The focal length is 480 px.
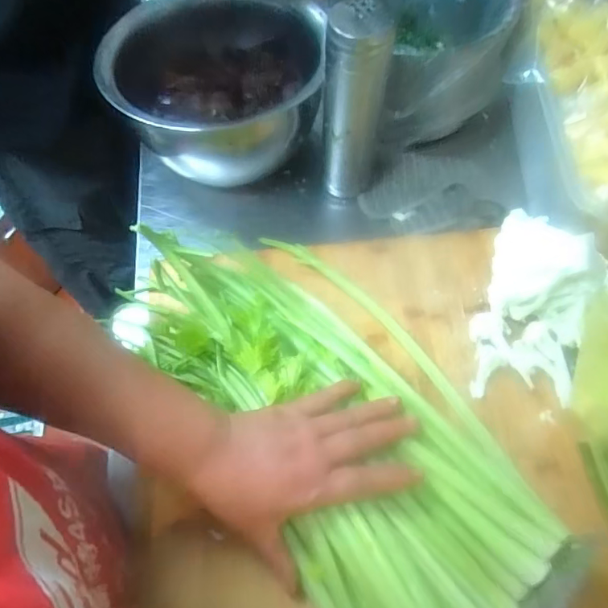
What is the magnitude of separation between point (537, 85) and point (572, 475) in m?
0.402

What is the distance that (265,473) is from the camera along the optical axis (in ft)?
1.100

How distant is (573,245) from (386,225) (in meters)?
0.203

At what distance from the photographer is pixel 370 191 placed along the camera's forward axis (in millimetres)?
592

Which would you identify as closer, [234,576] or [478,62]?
[234,576]

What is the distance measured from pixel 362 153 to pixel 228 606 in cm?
45.1

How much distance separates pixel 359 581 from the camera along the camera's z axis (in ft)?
1.121

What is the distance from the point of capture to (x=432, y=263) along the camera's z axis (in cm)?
50.3

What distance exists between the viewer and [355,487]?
0.352 meters

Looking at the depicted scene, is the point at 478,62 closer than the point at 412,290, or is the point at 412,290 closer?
the point at 412,290

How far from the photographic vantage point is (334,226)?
603 mm

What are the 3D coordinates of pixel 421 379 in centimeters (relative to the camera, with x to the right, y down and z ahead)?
(10.7, 6.9, 44.2)

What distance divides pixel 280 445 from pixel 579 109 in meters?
0.526

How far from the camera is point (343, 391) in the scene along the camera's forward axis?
40.3 cm

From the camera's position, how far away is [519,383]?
43.6cm

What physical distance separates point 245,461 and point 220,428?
0.094 feet

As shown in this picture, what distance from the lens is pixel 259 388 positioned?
398 millimetres

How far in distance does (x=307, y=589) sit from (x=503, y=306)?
0.294 meters

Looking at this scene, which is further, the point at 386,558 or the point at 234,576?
the point at 234,576

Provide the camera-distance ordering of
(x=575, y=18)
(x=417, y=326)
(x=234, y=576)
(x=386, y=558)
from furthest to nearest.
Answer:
(x=575, y=18) > (x=417, y=326) > (x=234, y=576) > (x=386, y=558)

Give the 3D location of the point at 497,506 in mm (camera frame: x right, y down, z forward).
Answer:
(145, 152, 367)

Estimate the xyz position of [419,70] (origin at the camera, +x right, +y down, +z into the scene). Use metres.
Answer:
(0.130, -0.263, 0.543)

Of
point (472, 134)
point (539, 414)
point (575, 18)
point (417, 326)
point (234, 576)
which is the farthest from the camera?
point (472, 134)
